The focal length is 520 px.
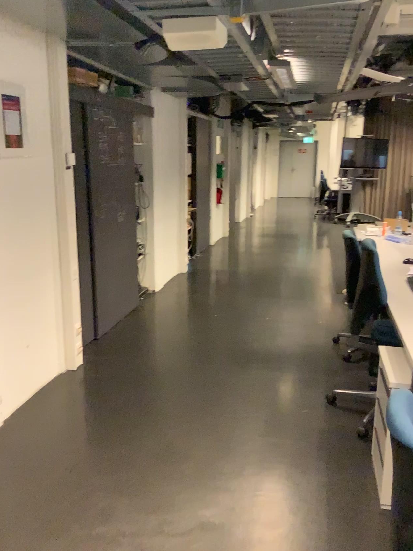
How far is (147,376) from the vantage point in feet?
12.1

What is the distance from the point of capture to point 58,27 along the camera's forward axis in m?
3.13

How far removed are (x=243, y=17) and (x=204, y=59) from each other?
118 cm

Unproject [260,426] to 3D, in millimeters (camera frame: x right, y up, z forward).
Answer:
(312, -866, 3007)

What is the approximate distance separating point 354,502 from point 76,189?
8.50ft

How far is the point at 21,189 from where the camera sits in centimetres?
311

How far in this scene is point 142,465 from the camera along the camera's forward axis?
2.62 metres

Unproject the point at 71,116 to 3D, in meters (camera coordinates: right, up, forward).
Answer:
(-0.91, 1.07, 3.53)

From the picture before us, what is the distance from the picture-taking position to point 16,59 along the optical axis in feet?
9.76

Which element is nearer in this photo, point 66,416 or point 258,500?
point 258,500

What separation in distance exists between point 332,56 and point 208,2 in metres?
1.59

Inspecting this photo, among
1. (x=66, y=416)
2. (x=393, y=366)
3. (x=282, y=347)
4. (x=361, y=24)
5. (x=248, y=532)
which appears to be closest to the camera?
(x=248, y=532)

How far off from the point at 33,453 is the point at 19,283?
993mm

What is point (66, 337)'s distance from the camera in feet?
12.2

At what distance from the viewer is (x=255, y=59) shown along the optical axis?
3.49m

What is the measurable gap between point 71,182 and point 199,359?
1.59m

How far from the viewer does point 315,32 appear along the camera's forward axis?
2.71m

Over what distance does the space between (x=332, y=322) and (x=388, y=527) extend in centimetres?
275

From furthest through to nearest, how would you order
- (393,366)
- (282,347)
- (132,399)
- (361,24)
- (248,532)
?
(282,347)
(132,399)
(361,24)
(393,366)
(248,532)

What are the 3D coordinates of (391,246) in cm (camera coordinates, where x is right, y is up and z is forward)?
(162, 25, 457)

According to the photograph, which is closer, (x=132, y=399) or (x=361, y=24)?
(x=361, y=24)

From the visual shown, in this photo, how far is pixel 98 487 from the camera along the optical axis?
244 centimetres
